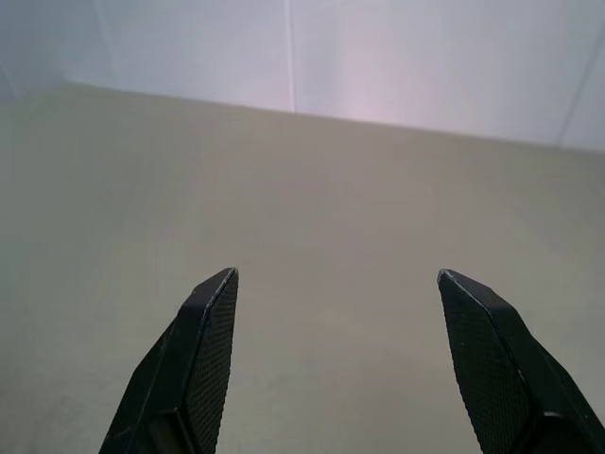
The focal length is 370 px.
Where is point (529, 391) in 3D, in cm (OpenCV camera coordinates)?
(4.0, 2.8, 6.3)

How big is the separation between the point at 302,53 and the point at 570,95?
34.8 centimetres

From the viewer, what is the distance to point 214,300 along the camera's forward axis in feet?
0.278

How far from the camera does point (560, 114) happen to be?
471 mm

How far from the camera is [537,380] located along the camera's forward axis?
65 millimetres

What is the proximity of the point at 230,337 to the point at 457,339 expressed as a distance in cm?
5.6

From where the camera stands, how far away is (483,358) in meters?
0.077

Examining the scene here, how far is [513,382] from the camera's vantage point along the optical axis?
67mm

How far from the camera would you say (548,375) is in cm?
6.5

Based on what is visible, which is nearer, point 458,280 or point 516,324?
point 516,324

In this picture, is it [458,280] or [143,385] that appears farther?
[458,280]

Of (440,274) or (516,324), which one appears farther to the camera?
(440,274)

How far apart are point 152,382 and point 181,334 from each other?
0.42 inches

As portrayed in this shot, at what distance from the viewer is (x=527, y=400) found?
0.063m

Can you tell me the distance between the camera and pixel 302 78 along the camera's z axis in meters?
0.544

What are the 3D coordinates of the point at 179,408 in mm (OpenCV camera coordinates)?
(-20, 30, 62)

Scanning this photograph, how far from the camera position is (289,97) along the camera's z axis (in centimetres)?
56.6

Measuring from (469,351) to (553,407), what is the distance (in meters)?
0.024

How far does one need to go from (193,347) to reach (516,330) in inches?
2.49

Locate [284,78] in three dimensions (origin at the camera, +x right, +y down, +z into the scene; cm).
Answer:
(-2.1, -22.1, 55.2)
